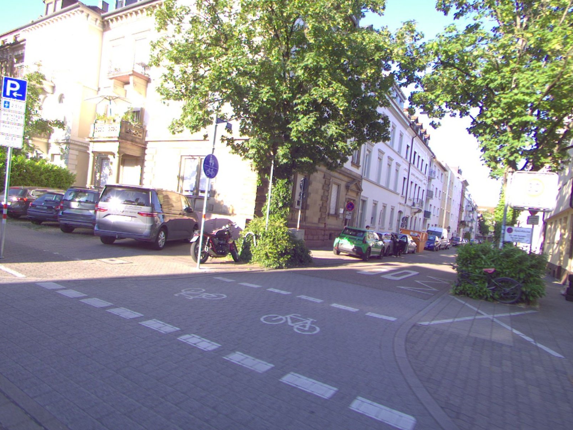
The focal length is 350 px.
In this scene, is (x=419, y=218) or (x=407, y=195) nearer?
(x=407, y=195)

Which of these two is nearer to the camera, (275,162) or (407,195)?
(275,162)

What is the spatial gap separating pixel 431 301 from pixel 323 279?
2.80 metres

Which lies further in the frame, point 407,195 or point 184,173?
point 407,195

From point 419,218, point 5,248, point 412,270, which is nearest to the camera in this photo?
point 5,248

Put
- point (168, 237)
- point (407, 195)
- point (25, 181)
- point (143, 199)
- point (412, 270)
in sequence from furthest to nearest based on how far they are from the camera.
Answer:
point (407, 195)
point (25, 181)
point (412, 270)
point (143, 199)
point (168, 237)

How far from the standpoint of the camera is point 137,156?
21556 mm

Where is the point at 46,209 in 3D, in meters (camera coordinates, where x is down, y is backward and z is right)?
(-0.23, -14.17, -9.59)

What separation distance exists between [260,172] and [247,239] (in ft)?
7.55

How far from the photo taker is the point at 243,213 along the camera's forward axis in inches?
610

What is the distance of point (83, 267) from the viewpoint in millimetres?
7461

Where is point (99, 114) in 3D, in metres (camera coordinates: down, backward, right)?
(-5.91, -21.83, -11.46)

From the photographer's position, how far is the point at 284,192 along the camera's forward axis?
39.5 feet

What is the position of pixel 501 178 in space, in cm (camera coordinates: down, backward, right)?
(-106, -1087, 661)

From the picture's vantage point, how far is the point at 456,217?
7848 cm

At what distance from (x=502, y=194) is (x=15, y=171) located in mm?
20459

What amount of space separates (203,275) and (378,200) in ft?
79.6

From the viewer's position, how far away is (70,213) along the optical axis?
40.9ft

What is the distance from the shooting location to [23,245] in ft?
30.9

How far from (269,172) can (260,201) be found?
366 cm

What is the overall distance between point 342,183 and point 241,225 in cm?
1089

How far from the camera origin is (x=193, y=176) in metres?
17.6

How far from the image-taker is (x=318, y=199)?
2028cm
